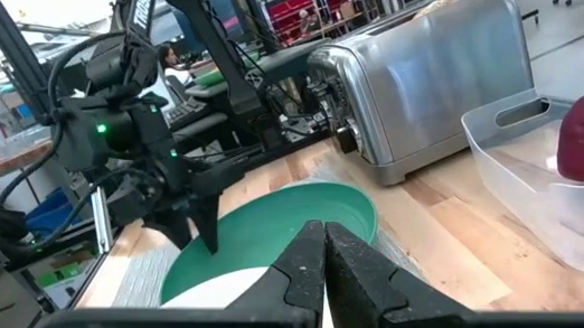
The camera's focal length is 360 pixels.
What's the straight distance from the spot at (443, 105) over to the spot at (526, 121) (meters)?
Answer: About 0.096 m
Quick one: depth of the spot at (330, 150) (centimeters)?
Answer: About 70.9 cm
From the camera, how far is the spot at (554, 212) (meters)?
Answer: About 0.264 m
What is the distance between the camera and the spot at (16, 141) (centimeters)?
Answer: About 256.7 cm
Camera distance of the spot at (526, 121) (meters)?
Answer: About 0.437 m
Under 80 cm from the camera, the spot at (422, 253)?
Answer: Yes
